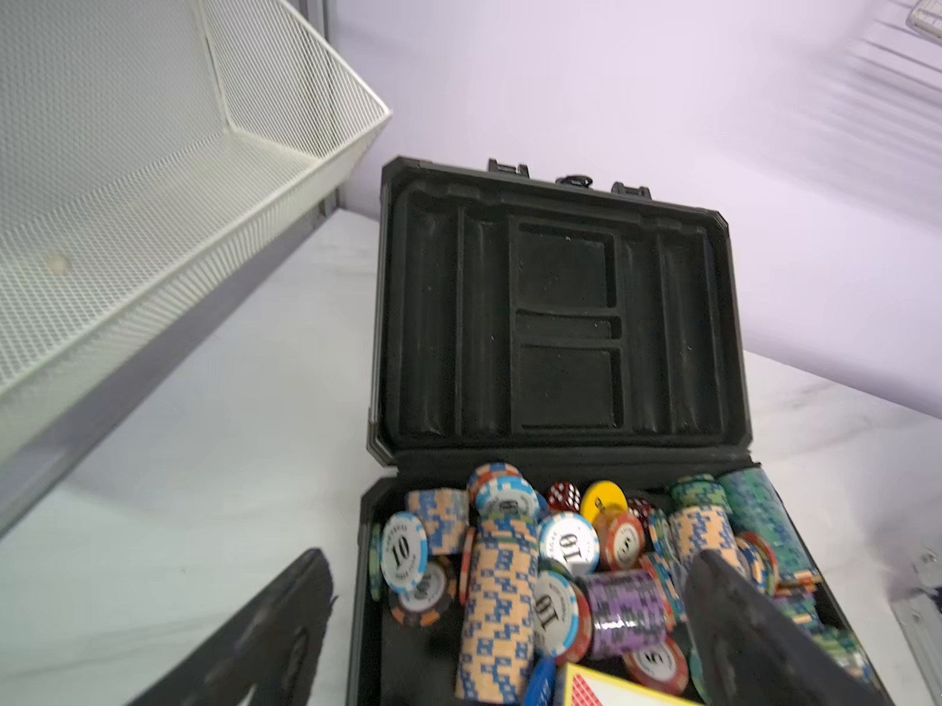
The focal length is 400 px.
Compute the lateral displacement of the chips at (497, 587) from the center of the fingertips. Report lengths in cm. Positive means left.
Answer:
1.1
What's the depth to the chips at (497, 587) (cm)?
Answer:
22.4
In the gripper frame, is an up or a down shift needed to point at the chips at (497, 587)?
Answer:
down
